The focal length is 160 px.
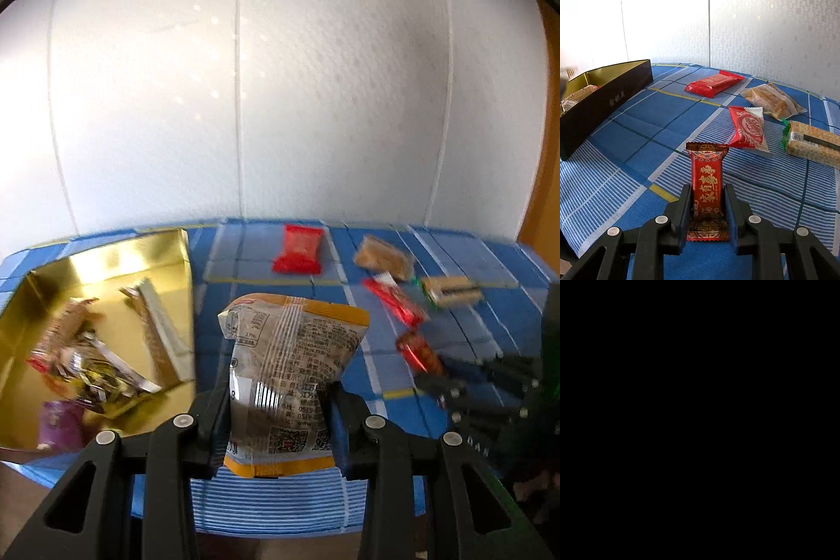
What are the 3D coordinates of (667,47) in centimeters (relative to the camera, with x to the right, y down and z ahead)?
(-11.1, -30.5, 45.9)

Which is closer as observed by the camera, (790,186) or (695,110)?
(790,186)

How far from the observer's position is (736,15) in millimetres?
302

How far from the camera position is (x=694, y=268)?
0.08 meters

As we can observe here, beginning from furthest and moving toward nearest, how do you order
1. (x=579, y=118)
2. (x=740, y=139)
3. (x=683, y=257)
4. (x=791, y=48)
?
1. (x=791, y=48)
2. (x=579, y=118)
3. (x=740, y=139)
4. (x=683, y=257)

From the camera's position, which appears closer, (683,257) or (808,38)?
(683,257)

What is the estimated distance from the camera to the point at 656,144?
17.6 centimetres

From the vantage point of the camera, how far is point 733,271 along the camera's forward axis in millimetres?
75

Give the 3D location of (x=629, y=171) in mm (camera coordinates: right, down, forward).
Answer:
(-71, 31, 147)

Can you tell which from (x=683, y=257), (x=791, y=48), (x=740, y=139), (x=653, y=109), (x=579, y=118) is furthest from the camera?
(x=791, y=48)

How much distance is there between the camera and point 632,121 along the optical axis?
21.5cm

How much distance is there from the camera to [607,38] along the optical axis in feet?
1.82

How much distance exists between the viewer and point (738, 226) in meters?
0.07

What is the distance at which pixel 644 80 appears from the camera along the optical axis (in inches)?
12.21

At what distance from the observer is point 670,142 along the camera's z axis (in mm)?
177

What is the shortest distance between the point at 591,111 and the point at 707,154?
0.615 feet

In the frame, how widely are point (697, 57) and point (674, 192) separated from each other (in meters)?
0.42

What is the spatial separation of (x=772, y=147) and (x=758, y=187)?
0.06 m

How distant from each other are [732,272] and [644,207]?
0.08 meters

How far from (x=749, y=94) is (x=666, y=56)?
1.262 feet

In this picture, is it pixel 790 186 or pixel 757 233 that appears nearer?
pixel 757 233

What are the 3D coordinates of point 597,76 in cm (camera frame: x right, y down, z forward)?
(-31.3, -19.5, 38.6)

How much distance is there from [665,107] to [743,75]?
8.30 inches
